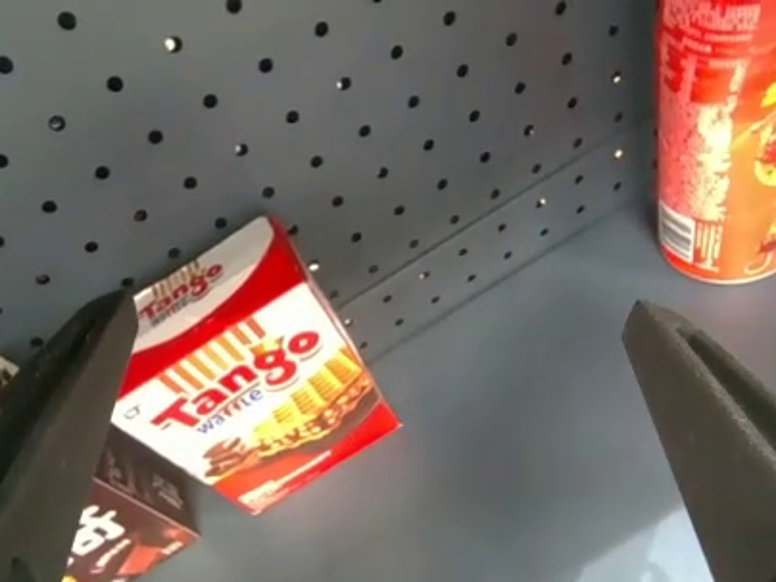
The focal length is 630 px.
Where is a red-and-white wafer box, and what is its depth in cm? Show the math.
Position in the image: (250, 400)
Edge pixels: (140, 439), (336, 317)
Apparent span = √((336 - 140)² + (439 - 317)²) = 231 px
Real span ≈ 9.8 cm
Distance from the camera = focal length × real span / apparent span = 630 × 9.8 / 231 = 26.7 cm
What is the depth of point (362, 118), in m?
0.27
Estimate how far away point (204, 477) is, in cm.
30.9
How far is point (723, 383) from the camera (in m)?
0.10
